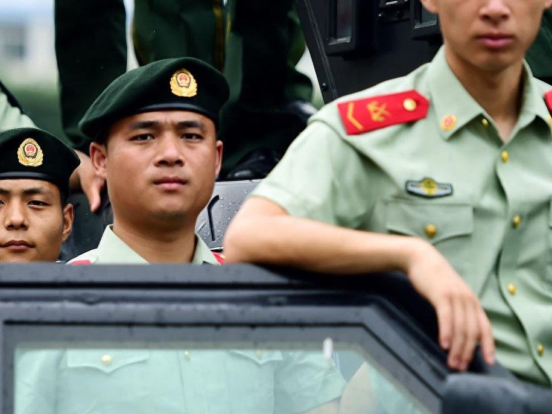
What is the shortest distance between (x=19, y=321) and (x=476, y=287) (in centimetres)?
99

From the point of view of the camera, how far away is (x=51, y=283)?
5599 mm

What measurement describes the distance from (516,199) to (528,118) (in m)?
0.15

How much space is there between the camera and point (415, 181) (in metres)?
6.34

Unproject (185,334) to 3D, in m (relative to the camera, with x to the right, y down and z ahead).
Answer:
(-0.11, 0.16, 5.51)

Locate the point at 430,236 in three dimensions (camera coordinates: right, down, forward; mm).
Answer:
(222, 42, 6310)

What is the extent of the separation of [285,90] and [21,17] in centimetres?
4655

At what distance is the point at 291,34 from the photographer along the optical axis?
10.3m

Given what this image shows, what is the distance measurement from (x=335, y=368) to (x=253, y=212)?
0.46m

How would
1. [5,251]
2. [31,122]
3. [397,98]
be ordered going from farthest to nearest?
[31,122] > [5,251] > [397,98]

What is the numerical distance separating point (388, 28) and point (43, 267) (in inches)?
113

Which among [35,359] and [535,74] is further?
[535,74]

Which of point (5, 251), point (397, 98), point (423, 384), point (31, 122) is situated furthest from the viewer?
point (31, 122)

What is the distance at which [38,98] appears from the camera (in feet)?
124

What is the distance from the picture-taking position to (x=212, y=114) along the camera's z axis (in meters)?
7.65

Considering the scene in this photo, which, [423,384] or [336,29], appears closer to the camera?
[423,384]

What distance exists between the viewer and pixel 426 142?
642cm

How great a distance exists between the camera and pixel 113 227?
24.8 feet

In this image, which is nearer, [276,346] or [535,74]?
[276,346]

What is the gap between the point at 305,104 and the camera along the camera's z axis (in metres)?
10.1

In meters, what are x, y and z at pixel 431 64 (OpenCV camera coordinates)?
(0.23, -0.21, 6.55)

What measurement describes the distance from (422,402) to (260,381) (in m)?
0.26

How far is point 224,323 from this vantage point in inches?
218
